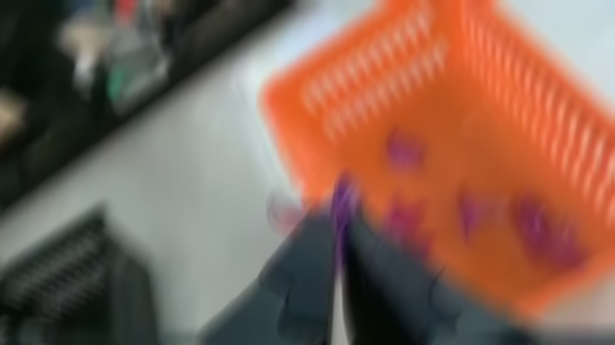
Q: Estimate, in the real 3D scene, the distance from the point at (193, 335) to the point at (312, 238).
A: It comes to 0.216 m.
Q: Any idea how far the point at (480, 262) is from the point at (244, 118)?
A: roughly 0.181 m
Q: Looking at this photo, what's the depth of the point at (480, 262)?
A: Looks like 0.223 m.
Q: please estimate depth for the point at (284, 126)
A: Its depth is about 0.241 m.
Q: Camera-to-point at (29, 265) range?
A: 0.288 m.
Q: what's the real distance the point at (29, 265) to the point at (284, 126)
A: They're about 0.177 m apart.
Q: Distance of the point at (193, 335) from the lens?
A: I'd estimate 0.279 m.
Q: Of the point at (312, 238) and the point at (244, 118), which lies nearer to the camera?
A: Pretty sure it's the point at (312, 238).
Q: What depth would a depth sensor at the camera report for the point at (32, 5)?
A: It's 0.300 m away.
